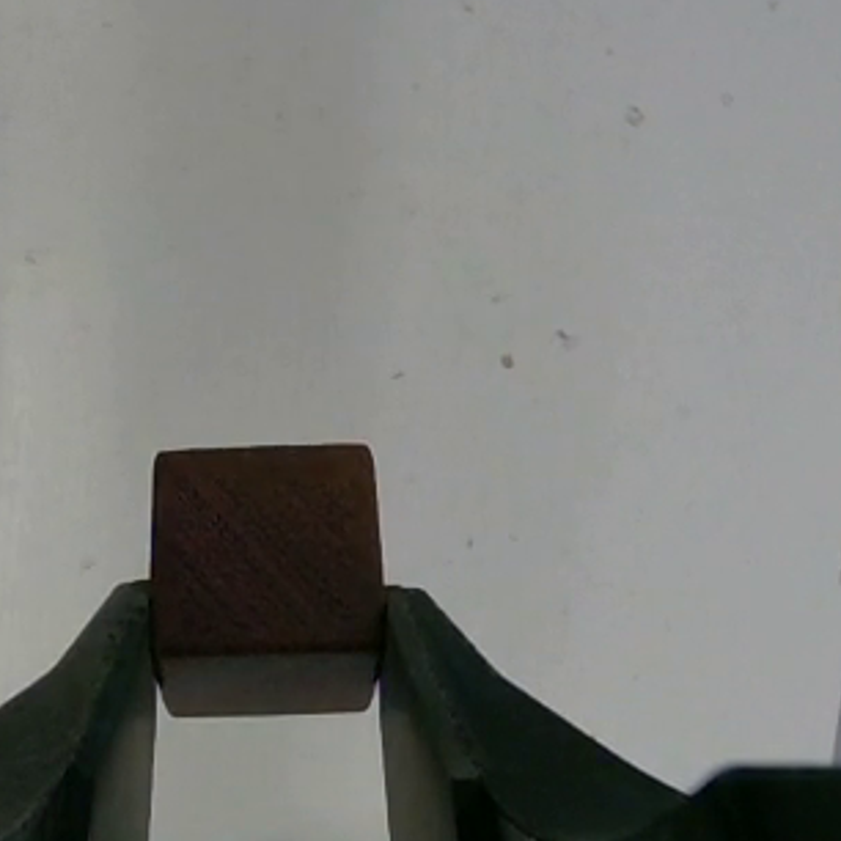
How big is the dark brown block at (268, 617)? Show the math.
Physical span ≈ 3.7 cm
Edges: (264, 446), (271, 712)
Apparent span = √((271 − 264)² + (712 − 446)²) = 266 px
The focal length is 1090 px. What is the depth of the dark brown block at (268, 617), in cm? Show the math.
Depth = focal length × physical span ÷ apparent span = 1090 × 3.7 ÷ 266 = 15.2 cm
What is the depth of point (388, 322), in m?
0.391
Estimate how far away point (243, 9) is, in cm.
35.3
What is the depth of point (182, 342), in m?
0.363
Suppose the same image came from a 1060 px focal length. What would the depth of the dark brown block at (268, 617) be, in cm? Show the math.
Depth = focal length × physical span ÷ apparent span = 1060 × 3.7 ÷ 266 = 14.7 cm
